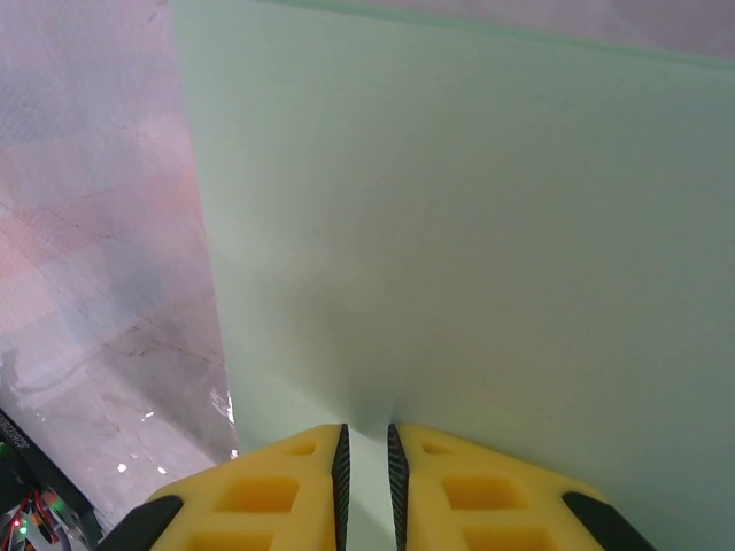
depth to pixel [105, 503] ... 29.8cm
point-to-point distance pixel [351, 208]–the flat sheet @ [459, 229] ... 1.9cm
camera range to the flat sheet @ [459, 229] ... 6.4cm
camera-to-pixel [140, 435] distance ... 19.0cm
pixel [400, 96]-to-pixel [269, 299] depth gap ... 3.6cm
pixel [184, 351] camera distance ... 13.1cm
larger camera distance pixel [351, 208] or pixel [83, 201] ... pixel [83, 201]
